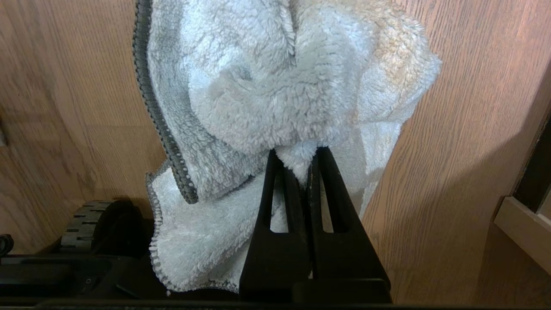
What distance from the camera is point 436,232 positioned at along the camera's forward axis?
54.3cm

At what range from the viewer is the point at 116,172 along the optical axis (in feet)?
1.662

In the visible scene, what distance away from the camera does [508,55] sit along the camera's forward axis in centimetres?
41.3

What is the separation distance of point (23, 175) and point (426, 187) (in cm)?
75.1

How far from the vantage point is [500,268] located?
23.03 inches

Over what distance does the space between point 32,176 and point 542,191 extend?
89.8cm

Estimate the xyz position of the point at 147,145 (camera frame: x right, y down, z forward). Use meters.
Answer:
(-0.217, -0.011, 0.483)

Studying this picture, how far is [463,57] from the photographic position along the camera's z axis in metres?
0.413

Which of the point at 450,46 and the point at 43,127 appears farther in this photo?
the point at 43,127

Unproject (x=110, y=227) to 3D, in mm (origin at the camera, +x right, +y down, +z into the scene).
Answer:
(-268, 125, 454)

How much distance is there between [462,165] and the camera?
1.588 ft

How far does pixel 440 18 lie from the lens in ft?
1.284

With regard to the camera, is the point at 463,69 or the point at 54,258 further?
the point at 463,69

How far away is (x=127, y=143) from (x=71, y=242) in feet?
0.573

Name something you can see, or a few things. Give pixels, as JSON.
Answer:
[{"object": "cloth", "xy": [276, 86]}]

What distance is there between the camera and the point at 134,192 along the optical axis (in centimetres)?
52.2

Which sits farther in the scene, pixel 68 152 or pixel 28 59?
pixel 68 152

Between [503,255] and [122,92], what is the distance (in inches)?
31.76
